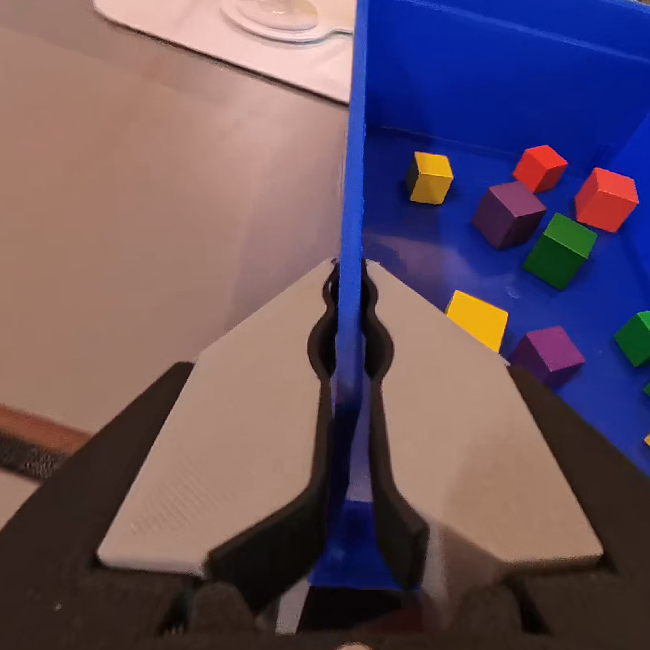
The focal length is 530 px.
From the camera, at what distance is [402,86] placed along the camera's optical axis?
311 mm

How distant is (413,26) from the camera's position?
288mm

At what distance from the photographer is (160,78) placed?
0.335 metres

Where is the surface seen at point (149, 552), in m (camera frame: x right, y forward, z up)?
(-0.021, 0.066, -0.028)

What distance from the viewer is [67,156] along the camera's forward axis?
276 mm

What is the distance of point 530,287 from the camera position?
0.268 metres

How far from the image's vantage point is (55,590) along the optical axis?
0.206ft

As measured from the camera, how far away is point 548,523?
67 millimetres

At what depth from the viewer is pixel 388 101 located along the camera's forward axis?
31.9cm

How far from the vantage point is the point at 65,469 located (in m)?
0.077

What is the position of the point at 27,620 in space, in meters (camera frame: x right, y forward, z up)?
(-0.032, 0.060, -0.032)
